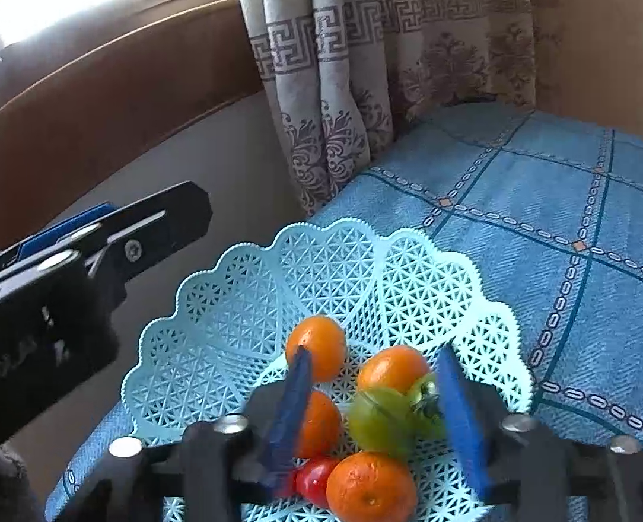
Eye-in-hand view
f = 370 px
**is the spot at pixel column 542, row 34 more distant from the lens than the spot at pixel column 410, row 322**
yes

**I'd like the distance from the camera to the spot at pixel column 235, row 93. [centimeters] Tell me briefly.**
The spot at pixel column 235, row 93 sits 35.0 centimeters from the camera.

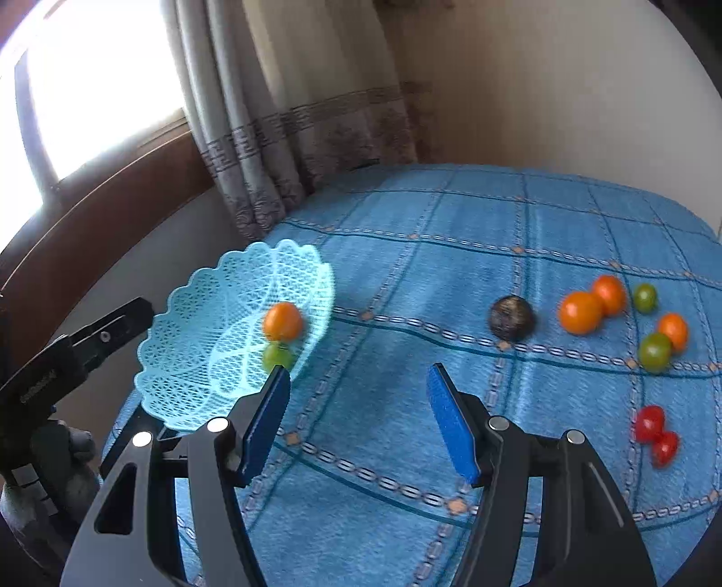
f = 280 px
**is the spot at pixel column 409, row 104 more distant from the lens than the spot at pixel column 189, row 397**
yes

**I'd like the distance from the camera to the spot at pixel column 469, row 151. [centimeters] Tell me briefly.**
The spot at pixel column 469, row 151 sits 96.8 centimeters from the camera.

